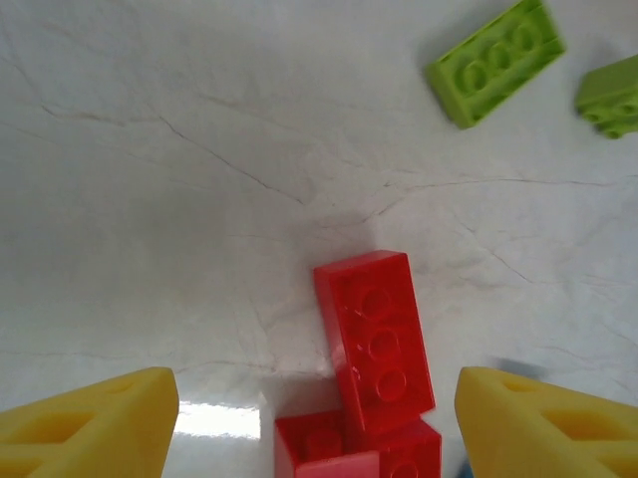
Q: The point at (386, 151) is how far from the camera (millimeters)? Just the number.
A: 166
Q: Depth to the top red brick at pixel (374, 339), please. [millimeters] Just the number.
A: 144
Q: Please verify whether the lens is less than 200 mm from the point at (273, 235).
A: yes
